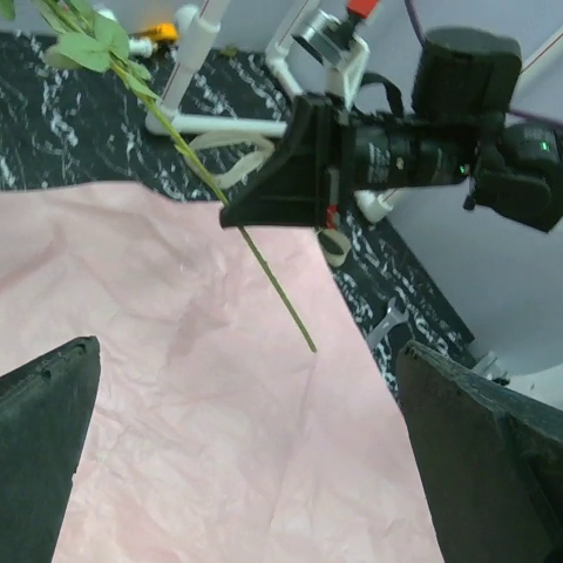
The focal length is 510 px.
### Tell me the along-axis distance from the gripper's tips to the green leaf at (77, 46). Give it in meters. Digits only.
0.269

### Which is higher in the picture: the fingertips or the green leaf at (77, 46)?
the green leaf at (77, 46)

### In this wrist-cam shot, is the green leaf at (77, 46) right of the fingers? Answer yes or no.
no

